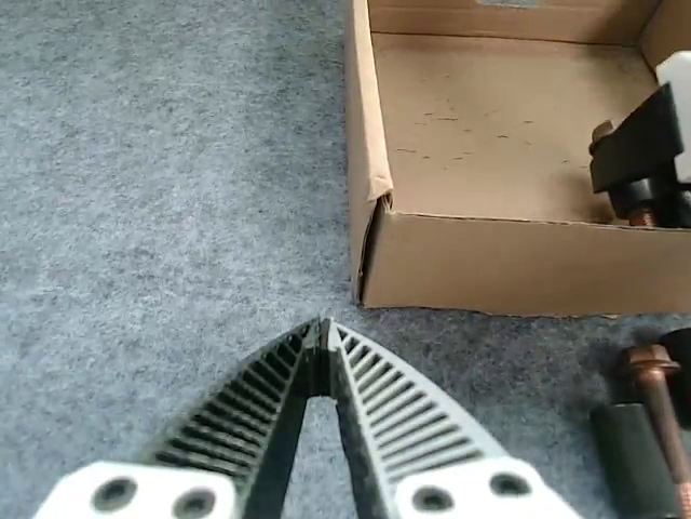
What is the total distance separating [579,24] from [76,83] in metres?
0.27

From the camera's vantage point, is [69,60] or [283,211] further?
[69,60]

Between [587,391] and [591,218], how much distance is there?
7.8 cm

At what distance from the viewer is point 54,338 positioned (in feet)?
0.55

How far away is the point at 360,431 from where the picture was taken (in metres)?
0.09

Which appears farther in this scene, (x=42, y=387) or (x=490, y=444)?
(x=42, y=387)

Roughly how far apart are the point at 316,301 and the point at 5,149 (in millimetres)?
156

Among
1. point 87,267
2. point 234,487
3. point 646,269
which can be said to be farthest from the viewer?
point 87,267

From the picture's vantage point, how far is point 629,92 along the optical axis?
0.26 meters

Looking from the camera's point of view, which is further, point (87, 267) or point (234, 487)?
point (87, 267)

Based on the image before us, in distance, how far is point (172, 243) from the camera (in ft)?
0.63

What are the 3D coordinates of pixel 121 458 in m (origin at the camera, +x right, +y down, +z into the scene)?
(-0.068, 0.061, 0.149)

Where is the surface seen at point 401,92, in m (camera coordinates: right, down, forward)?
(0.028, -0.085, 0.247)

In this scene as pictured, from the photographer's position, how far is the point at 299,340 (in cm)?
12.2

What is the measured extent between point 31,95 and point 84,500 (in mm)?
229

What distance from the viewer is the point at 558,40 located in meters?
0.28

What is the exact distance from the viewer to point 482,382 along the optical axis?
6.66 inches

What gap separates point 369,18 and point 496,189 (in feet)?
0.41

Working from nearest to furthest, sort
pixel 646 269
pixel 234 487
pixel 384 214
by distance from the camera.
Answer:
pixel 234 487
pixel 384 214
pixel 646 269

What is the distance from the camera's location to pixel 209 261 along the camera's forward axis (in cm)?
18.9

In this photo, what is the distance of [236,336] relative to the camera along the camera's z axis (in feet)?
0.57

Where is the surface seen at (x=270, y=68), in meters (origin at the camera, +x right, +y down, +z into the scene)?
(-0.039, -0.099, 0.254)

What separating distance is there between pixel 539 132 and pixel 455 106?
0.140ft
